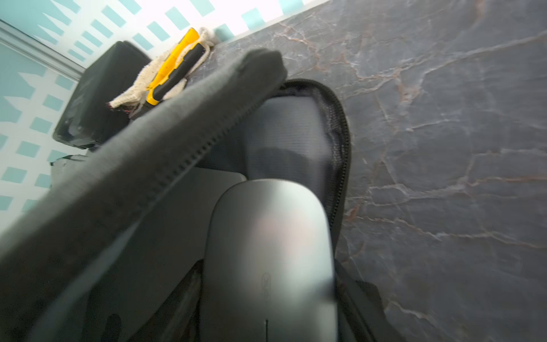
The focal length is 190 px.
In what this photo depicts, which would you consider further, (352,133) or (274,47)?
(274,47)

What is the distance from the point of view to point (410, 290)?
10.0 centimetres

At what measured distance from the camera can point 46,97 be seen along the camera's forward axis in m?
0.50

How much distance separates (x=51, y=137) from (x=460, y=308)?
0.79m

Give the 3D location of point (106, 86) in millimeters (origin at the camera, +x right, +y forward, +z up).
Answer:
(-308, 362, 143)

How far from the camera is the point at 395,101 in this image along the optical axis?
136 mm

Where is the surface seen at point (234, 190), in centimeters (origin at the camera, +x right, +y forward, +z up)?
(-1.5, 8.1, -0.9)

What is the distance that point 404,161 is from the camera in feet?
0.40

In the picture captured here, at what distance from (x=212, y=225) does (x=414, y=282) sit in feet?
0.35

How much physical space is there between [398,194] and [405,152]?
0.03 metres

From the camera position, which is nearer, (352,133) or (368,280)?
(368,280)

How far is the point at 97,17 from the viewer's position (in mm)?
362

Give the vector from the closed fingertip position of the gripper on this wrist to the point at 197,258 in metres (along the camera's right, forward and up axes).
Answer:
(-0.052, 0.042, -0.010)

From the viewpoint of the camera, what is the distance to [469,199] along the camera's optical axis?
0.10 metres

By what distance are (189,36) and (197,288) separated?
35.8 centimetres

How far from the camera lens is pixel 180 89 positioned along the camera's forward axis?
1.024 feet

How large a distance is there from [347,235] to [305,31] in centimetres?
20.0

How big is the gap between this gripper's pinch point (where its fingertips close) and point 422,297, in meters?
0.08

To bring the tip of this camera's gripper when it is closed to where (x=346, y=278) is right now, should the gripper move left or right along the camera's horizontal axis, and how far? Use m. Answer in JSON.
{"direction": "right", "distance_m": 0.031}

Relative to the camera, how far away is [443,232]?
0.10 metres

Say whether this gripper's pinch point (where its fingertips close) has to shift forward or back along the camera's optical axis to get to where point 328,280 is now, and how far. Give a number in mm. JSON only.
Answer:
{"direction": "back", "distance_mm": 22}

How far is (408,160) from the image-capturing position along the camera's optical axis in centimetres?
12.0

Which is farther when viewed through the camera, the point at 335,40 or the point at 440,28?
the point at 335,40

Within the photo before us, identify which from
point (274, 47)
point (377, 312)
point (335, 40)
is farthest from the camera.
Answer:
point (274, 47)

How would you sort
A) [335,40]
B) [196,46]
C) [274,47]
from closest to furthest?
[335,40] < [274,47] < [196,46]

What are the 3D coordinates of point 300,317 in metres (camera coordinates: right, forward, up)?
(0.011, 0.067, -0.049)

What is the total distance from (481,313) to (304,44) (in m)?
0.23
